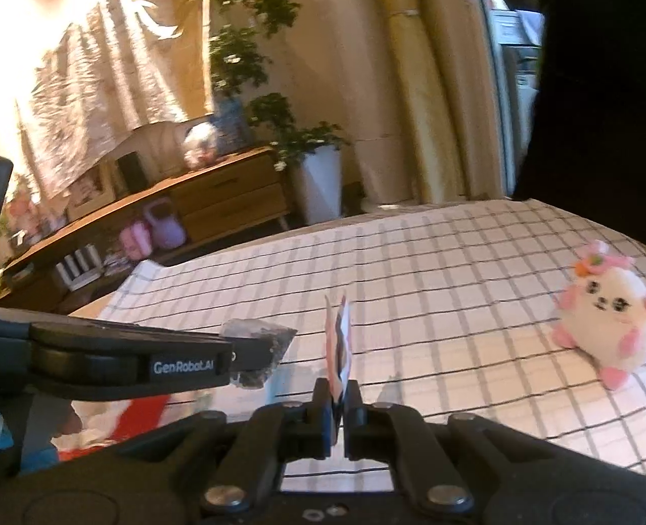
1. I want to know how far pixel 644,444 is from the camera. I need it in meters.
0.19 metres.
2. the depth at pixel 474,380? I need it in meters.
0.31 metres.
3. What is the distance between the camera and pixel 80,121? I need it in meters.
1.59 metres.
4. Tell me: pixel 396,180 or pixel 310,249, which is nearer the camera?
Pixel 310,249.
